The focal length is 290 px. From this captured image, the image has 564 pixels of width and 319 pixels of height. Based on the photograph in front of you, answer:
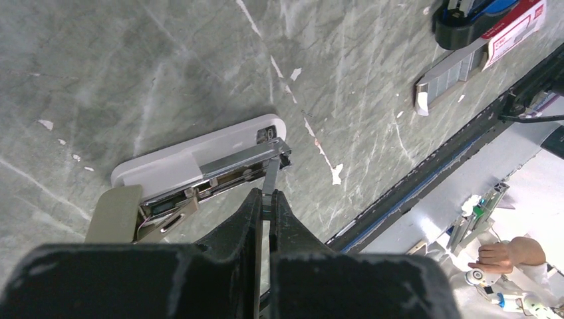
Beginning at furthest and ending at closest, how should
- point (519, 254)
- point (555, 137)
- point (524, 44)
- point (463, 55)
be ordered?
point (519, 254) → point (555, 137) → point (524, 44) → point (463, 55)

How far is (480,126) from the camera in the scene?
415 mm

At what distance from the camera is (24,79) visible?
0.109 m

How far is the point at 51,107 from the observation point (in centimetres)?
12.0

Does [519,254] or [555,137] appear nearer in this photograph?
[555,137]

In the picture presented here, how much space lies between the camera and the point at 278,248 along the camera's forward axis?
0.076 m

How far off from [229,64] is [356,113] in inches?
4.85

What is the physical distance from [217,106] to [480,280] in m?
1.148

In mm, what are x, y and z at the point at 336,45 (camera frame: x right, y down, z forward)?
(35, -73, 181)

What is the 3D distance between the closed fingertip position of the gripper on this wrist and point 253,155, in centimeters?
2.9

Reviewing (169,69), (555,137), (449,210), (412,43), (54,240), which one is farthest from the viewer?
(555,137)

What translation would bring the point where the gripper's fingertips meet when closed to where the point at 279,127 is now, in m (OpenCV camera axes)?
(0.005, -0.039, 0.037)

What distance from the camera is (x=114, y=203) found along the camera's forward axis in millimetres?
134

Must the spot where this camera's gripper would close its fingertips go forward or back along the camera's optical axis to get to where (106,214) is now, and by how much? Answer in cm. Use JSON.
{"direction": "back", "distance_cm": 1.8}

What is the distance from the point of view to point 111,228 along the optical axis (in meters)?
0.127

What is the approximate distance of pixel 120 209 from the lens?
0.432 ft

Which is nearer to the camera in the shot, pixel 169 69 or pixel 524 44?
pixel 169 69

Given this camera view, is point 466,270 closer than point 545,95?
No

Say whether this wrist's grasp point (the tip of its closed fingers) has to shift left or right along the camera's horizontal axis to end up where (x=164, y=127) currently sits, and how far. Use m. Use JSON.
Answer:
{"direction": "left", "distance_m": 0.056}

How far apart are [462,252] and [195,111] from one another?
1.157 m

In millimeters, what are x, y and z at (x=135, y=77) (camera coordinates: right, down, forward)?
(-66, -38, 130)

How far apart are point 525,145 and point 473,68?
1.875 ft

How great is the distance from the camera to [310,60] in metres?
0.177

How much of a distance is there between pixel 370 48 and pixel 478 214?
886mm

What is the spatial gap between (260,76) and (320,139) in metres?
0.086

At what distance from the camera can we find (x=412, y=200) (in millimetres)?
448

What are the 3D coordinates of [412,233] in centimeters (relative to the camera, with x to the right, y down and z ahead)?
(27.9, 15.3, 60.6)
